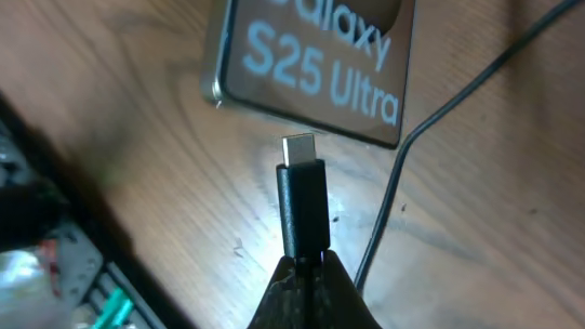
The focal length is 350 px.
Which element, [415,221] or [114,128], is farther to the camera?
[114,128]

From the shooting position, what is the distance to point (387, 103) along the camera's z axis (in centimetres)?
11.8

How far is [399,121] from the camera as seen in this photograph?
0.123 m

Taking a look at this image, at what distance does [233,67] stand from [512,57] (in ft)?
0.685

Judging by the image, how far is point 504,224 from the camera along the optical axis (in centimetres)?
21.6

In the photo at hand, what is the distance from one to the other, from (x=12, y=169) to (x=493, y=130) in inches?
17.65

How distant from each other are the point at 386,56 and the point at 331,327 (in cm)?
8.7

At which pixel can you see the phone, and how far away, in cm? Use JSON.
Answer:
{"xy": [318, 47], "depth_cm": 9.4}

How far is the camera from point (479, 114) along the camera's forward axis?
0.221 meters

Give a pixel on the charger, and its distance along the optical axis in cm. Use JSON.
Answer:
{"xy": [301, 200], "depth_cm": 8.8}

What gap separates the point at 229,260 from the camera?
11.62 inches

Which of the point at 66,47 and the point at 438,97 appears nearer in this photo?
the point at 438,97

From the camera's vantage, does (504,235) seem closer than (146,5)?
Yes

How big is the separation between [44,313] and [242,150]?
25.3cm

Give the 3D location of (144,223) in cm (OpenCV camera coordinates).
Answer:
(-13.8, 5.5, 33.2)

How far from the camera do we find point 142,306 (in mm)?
314

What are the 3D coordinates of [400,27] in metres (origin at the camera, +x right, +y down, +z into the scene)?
(0.037, -0.047, 0.118)

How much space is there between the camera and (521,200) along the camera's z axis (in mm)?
212

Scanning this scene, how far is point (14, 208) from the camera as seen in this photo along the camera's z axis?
0.317 meters
